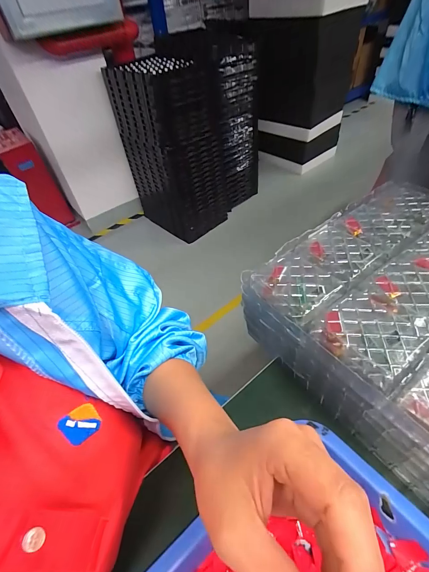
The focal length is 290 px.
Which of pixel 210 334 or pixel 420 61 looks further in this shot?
pixel 210 334

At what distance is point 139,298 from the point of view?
0.317m

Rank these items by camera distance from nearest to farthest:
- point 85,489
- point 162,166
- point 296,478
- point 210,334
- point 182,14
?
point 296,478
point 85,489
point 210,334
point 162,166
point 182,14

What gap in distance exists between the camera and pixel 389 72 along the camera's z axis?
0.826 meters

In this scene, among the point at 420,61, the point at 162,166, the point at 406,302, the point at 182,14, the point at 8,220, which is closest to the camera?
the point at 8,220

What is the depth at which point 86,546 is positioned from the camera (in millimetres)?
188

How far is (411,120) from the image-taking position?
2.663 feet

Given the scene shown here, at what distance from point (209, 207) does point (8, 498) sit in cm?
163.6

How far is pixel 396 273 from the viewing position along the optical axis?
1.000ft

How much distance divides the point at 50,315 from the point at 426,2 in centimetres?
103.9

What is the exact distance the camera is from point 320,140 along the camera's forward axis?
212.7 cm

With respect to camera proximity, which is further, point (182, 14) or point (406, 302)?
point (182, 14)

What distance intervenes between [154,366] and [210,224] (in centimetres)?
155.6

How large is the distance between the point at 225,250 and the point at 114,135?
90.0 cm

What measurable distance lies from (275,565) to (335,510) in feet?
0.145

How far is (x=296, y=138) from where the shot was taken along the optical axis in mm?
2070

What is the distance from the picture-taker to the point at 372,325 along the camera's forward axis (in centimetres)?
26.7

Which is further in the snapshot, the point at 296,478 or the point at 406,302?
the point at 406,302

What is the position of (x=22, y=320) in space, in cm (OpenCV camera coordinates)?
(-10.4, 1.8, 15.6)

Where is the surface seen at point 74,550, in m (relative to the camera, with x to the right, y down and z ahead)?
(-0.089, 0.168, 0.183)

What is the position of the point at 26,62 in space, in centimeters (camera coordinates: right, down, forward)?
(-89.0, -105.8, 136.2)

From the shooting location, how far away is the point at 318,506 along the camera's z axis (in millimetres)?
115

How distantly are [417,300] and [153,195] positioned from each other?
1662 millimetres
